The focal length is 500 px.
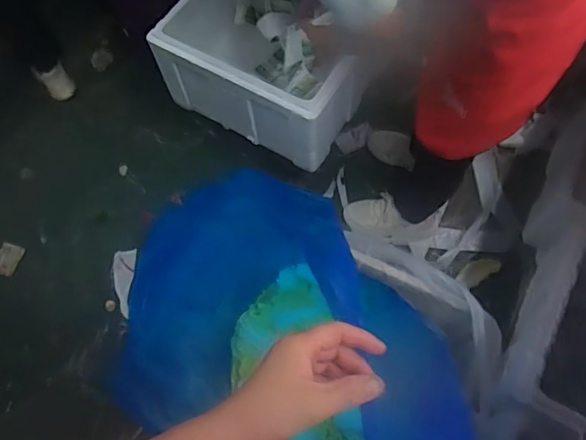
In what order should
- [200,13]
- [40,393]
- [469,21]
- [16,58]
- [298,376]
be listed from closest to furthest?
[298,376], [469,21], [200,13], [40,393], [16,58]

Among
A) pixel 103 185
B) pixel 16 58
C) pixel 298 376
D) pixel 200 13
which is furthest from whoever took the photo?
pixel 16 58

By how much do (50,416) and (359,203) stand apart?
0.977 metres

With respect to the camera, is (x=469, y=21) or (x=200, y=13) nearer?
(x=469, y=21)

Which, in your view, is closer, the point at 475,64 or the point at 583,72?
the point at 475,64

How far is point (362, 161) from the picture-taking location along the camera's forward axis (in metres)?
1.478

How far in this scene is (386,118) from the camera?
5.015 feet

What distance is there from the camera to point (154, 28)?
1.063 m

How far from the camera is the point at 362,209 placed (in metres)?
1.400

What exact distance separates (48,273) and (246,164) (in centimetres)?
62.8

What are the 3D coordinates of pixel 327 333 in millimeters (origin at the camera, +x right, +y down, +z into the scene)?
(27, 90, 403)

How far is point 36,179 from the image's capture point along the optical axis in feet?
5.104

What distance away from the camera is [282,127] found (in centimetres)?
106.0

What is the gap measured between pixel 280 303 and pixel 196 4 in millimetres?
710

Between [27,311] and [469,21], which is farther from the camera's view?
[27,311]

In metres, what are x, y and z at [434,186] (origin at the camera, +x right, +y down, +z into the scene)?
(0.336, -0.080, 1.196)

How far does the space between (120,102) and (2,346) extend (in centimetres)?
79.0

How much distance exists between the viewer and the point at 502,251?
139.3cm

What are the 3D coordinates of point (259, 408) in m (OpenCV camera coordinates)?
(-0.025, 0.138, 0.372)

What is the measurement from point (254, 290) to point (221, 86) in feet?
1.496

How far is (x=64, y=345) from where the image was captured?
1.326m

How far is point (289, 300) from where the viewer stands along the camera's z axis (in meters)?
0.878

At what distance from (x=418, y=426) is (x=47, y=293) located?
1.151 metres
